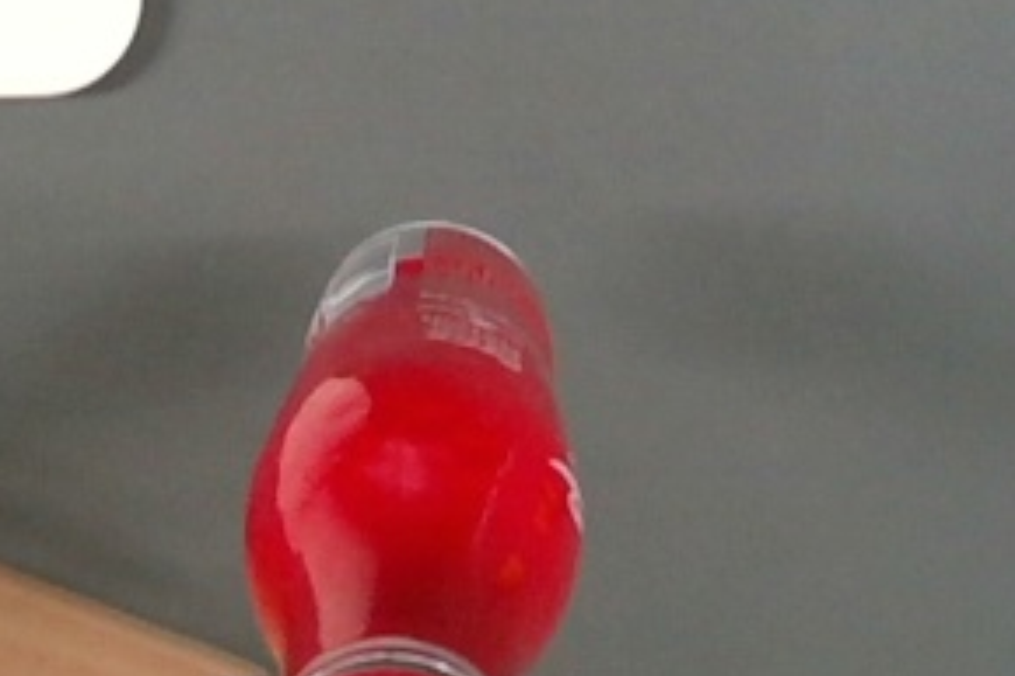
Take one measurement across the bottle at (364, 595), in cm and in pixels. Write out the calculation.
Actual size ≈ 4.5 cm
Endpoints: (253, 595), (568, 595)
Apparent size = 568 - 253 = 315 px
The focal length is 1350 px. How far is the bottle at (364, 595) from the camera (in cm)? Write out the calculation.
Distance from the camera = focal length · actual size / apparent size = 1350 · 4.5 / 315 = 19.3 cm
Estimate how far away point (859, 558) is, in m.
0.509
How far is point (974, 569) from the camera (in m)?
0.512
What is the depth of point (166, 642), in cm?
50.7
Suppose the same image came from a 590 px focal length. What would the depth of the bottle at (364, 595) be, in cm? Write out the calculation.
Distance from the camera = focal length · actual size / apparent size = 590 · 4.5 / 315 = 8.4 cm
